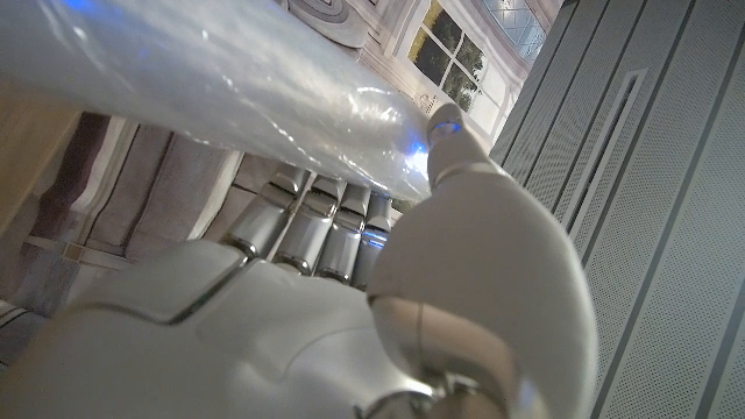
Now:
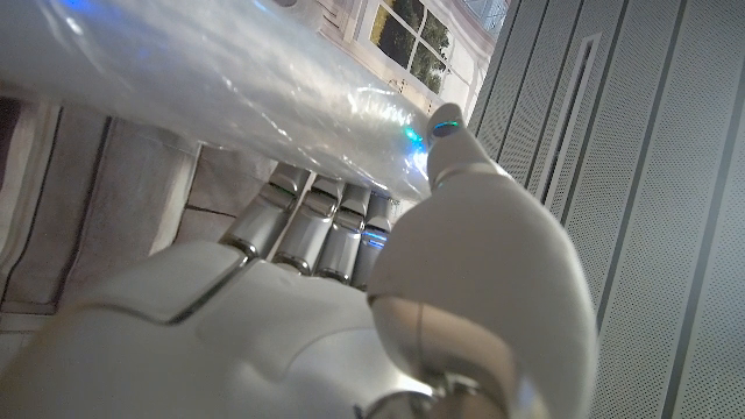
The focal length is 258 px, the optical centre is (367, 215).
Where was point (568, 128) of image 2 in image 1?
[603, 161]
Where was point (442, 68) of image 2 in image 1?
[474, 88]
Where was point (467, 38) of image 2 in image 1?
[501, 63]
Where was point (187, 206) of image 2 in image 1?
[233, 184]
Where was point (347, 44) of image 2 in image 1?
[386, 60]
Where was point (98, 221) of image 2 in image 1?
[163, 186]
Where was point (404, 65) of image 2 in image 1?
[437, 83]
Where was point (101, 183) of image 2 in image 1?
[170, 155]
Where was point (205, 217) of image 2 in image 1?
[246, 195]
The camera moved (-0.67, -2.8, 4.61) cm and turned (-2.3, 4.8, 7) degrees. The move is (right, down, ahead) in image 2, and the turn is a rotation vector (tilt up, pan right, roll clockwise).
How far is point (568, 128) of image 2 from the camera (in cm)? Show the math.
Match in image 1: (603, 161)
Lens distortion: small
Corrected for the turn = (603, 161) rotated by (2.3, -4.8, -7) degrees = (560, 129)
Shift in x = 560 − 568 = -8 px, too small to triangulate
Estimated depth ≈ 127.1 cm
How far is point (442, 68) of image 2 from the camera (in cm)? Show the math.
Match in image 1: (474, 88)
Lens distortion: small, but non-square pixels can throw off triangulation
Estimated depth ≈ 71.7 cm
